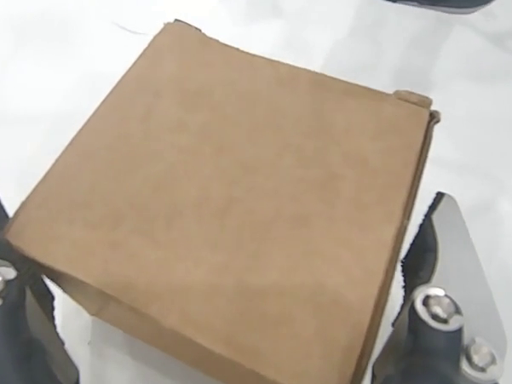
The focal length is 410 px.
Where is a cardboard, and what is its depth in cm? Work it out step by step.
Location: (228, 208)
Edges: (54, 162), (394, 266)
Size in the image = sqrt((394 - 54)^2 + (266 - 162)^2) = 356 px
Real size: about 8.2 cm
Distance from the camera = focal length * real size / size in the image = 410 * 8.2 / 356 = 9.4 cm
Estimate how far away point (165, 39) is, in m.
0.124
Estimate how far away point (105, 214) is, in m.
0.091
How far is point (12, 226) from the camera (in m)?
0.091
